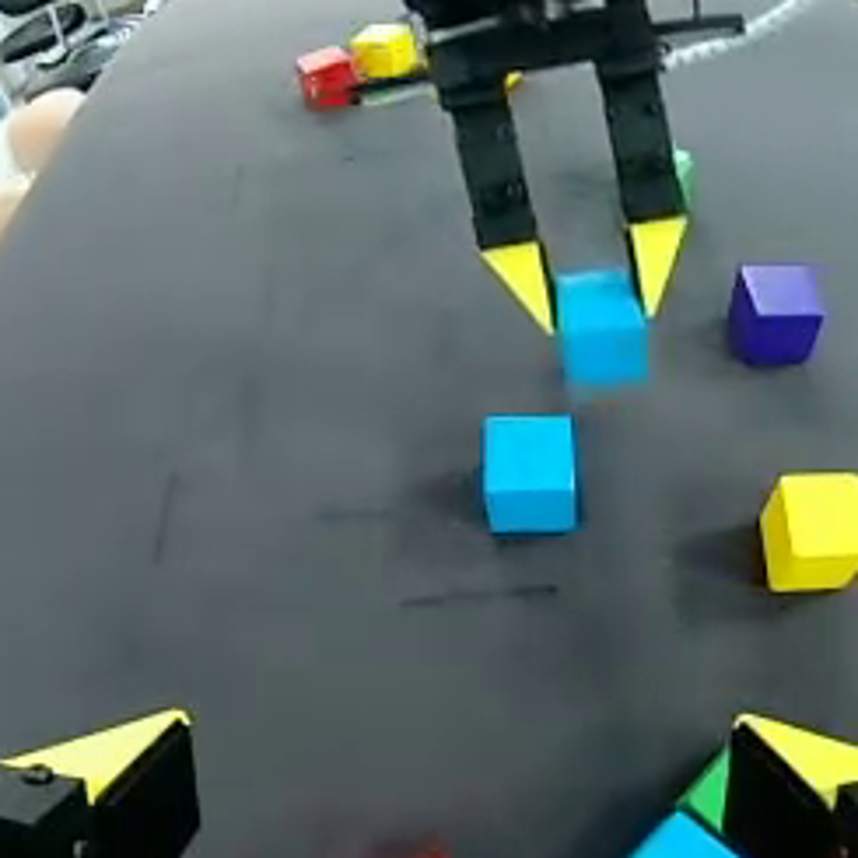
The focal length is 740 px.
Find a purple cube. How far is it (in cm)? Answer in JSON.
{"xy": [779, 309], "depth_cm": 27.3}
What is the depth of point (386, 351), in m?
0.320
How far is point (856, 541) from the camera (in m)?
0.217
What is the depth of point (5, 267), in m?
0.401
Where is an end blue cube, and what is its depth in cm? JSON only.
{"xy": [600, 309], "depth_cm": 25.8}
